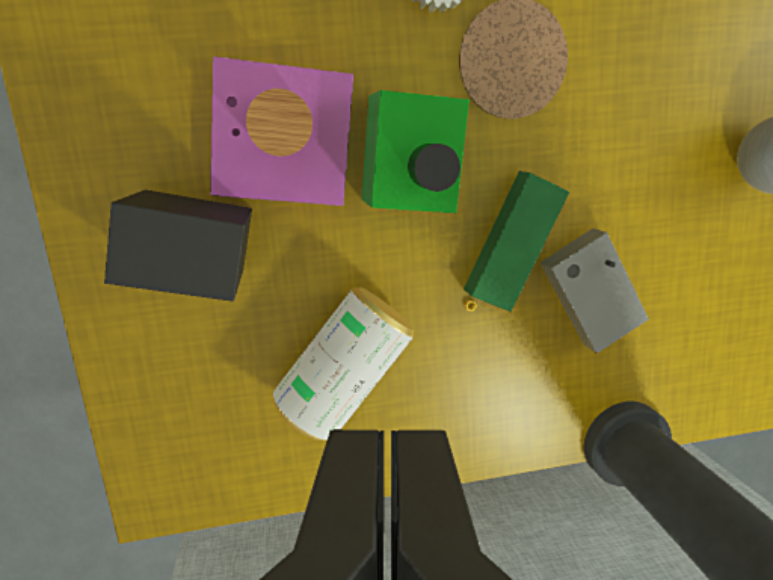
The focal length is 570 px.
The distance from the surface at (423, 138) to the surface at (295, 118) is 0.10 meters.
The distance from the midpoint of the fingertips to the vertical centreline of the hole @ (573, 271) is 0.25 meters.
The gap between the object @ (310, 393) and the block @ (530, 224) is 0.06 meters.
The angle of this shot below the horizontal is 72°.
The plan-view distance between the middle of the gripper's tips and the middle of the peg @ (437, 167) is 0.10 meters.
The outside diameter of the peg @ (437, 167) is 0.03 meters.
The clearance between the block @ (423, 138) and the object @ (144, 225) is 0.09 meters.
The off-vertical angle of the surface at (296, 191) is 90°.
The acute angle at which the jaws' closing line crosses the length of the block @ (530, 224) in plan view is 66°.
